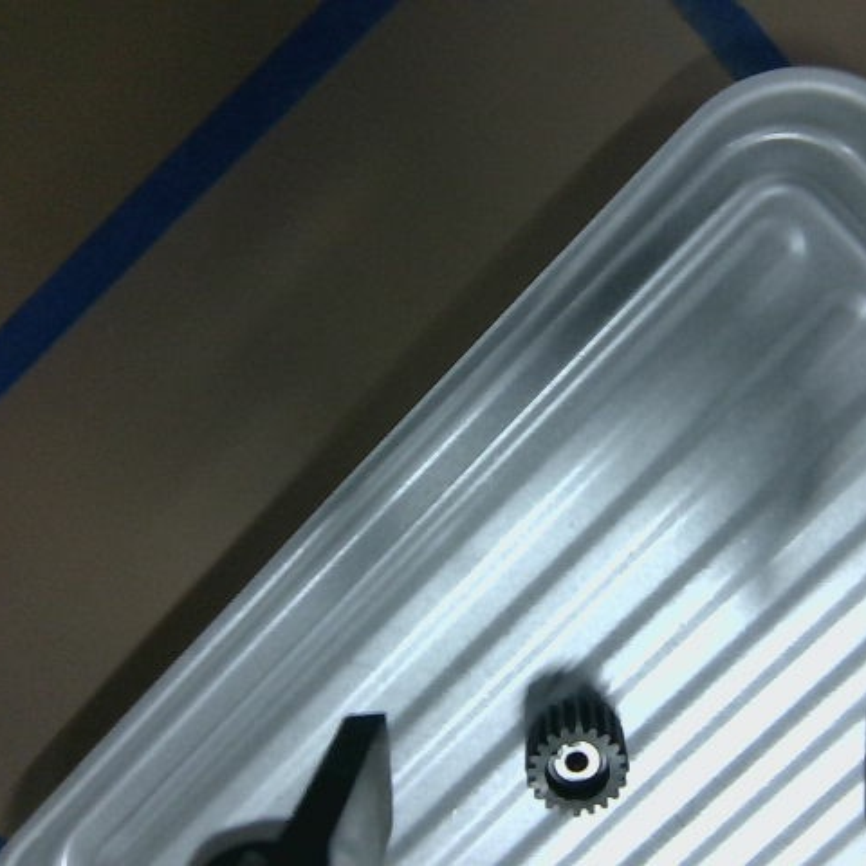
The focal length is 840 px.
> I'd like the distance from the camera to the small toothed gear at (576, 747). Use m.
0.175 m
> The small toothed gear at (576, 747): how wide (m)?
0.020 m
